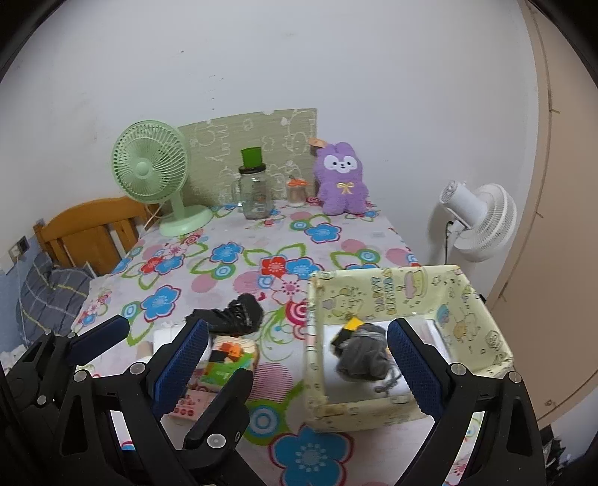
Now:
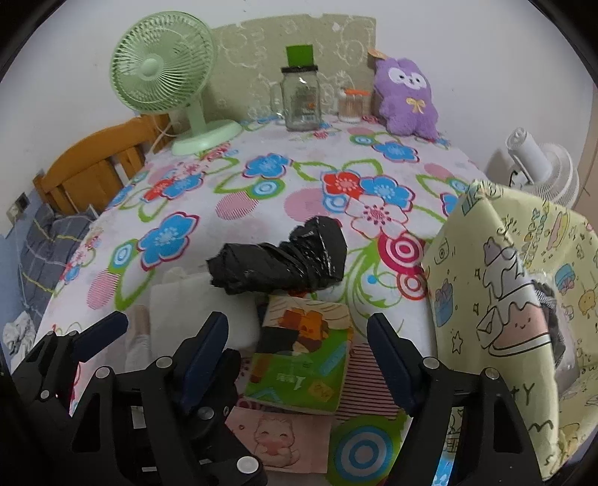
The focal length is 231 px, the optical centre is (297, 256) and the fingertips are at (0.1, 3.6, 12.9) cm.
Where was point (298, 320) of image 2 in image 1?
[229, 347]
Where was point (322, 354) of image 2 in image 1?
[239, 364]
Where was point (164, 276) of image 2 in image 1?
[160, 326]
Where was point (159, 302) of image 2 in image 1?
[159, 338]
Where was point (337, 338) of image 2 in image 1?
[248, 357]
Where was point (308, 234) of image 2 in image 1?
[237, 304]
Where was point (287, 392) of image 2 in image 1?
[220, 380]
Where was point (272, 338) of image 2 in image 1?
[215, 355]
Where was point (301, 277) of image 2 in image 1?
[232, 327]
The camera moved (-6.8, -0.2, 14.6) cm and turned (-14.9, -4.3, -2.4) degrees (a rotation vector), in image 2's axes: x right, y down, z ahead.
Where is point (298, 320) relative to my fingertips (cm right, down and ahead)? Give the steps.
Match in image 1: (229, 347)
Lens distortion: too large to triangulate
Depth ≈ 14.3 cm
Right of the camera = (x - centre x) · depth / focal length = (298 - 297) · 14.3 / 231 = 0.1 cm
Down from the camera = (y - centre y) · depth / focal length = (320 - 256) · 14.3 / 231 = 4.0 cm
From the fingertips = (right, down, depth) - fingertips = (0.1, 4.0, 14.3) - (0.1, 3.6, 12.9) = (0.0, 0.4, 1.4) cm
If I closed now, would that point be between the fingertips? maybe
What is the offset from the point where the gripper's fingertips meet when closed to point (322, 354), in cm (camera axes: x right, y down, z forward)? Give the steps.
Match in image 1: (239, 364)
Lens distortion: too large to triangulate
Depth ≈ 12.8 cm
Right of the camera ≈ 1.5 cm
Down from the camera ≈ 5.8 cm
From the fingertips = (right, down, depth) - fingertips = (1.5, 5.8, 12.8) - (0.1, 3.6, 12.9) = (1.4, 2.2, -0.1) cm
If I closed now, would that point be between the fingertips? no
